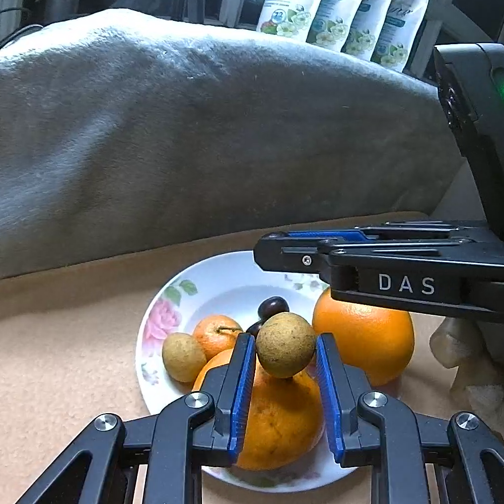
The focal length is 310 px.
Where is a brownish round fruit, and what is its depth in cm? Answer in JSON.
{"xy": [285, 343], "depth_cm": 11.4}
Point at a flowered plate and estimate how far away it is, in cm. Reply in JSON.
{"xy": [173, 293], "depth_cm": 20.3}
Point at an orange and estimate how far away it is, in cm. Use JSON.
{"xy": [280, 425], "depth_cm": 12.0}
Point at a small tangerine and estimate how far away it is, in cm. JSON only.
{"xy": [218, 333], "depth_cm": 18.3}
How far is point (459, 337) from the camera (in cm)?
12.1
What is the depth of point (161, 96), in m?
0.156
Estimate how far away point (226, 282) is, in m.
0.230
